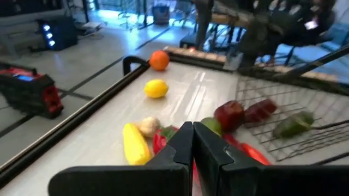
Please say whether the loose lemon at [156, 88] lies to the right of the robot's hand. No.
Give me the depth of the loose lemon at [156, 88]. Tell me briefly. 50.2 cm, roughly.
